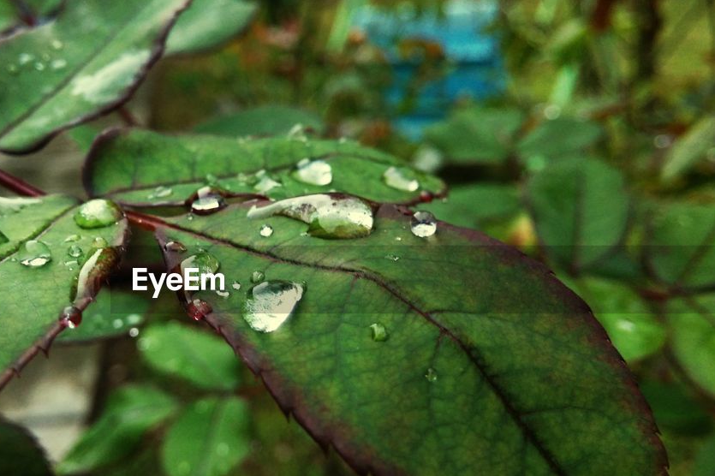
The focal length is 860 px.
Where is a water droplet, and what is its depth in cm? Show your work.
Location: (324, 215)
Opposite edges: (248, 209), (372, 220)
Size in pixels = √((372 − 248)² + (220 − 209)²) = 124 px
Real size ≈ 1.1 cm
Depth = focal length × real size ÷ size in pixels = 860 × 1.1 ÷ 124 = 7.6 cm
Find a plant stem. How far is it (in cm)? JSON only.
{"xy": [5, 180], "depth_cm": 9.3}
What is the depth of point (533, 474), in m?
0.060
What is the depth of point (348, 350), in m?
0.063
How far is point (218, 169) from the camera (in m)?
0.089
